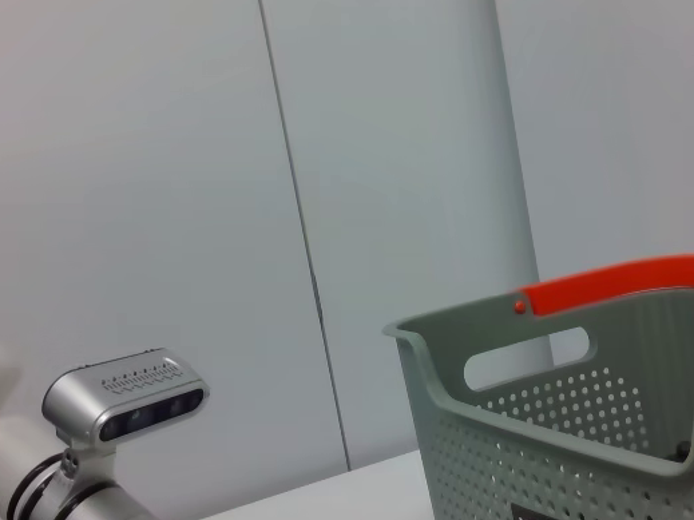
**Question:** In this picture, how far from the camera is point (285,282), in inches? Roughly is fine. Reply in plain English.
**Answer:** From the lens, point (285,282) is about 33 in away.

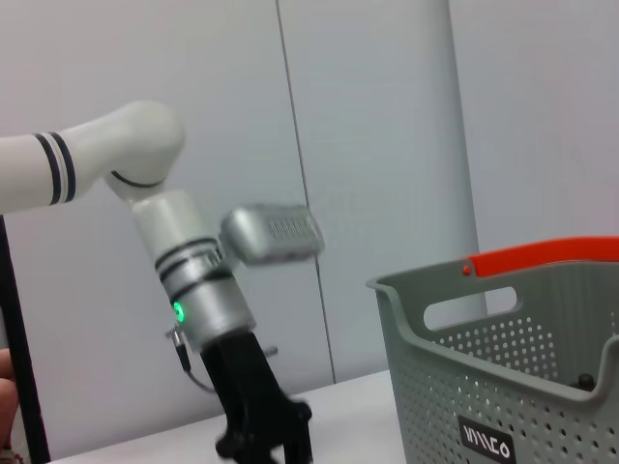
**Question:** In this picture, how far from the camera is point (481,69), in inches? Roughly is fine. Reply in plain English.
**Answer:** From the lens, point (481,69) is about 33 in away.

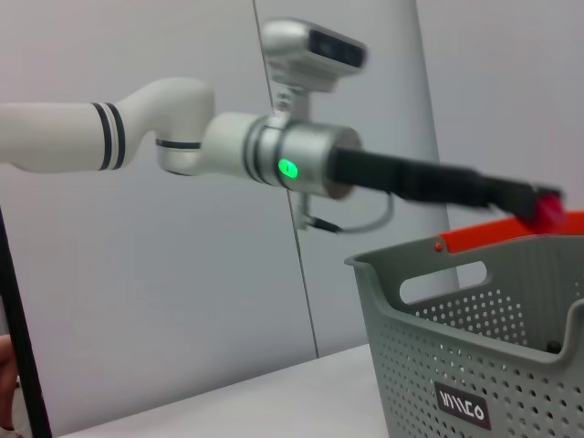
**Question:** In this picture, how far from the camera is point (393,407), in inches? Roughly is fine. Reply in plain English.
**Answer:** From the lens, point (393,407) is about 19 in away.

